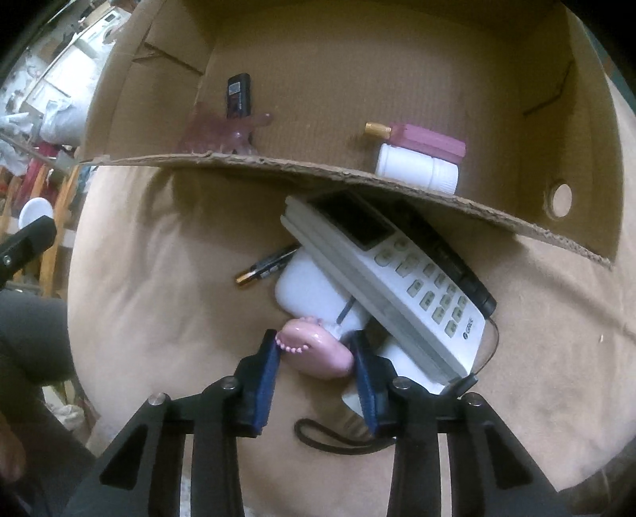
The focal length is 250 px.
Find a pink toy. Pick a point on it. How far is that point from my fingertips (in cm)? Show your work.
Where the fingertips would meet: at (318, 343), depth ≈ 12.9 cm
Pink toy: at (316, 354), depth ≈ 9.6 cm
Forward = object depth − fingertip depth = 9.6 − 12.9 = -3.3 cm
Right of the fingertips ≈ -0.1 cm
Down from the fingertips ≈ -0.4 cm
Straight-line distance = √(forward² + right² + down²) = √((-3.3)² + (-0.1)² + (-0.4)²) = 3.3 cm
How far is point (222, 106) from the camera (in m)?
0.147
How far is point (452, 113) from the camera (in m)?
0.117
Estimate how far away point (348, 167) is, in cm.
14.0
